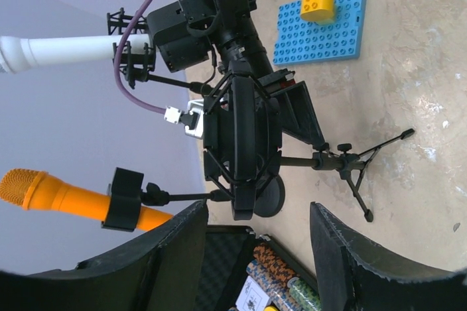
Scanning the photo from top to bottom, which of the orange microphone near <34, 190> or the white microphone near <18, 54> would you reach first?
the white microphone

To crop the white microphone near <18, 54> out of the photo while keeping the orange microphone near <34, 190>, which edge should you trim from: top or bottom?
top

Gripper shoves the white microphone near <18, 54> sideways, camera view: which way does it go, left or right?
left

